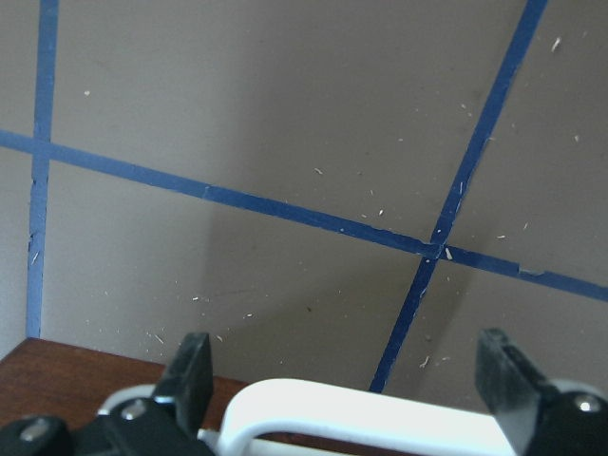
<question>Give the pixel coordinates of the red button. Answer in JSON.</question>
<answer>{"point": null}</answer>
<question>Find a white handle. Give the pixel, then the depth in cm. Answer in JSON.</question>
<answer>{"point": [361, 419], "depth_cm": 15.9}</answer>
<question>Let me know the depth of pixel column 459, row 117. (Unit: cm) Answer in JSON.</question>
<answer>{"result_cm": 24.1}</answer>
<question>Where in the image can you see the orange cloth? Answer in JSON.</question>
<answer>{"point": null}</answer>
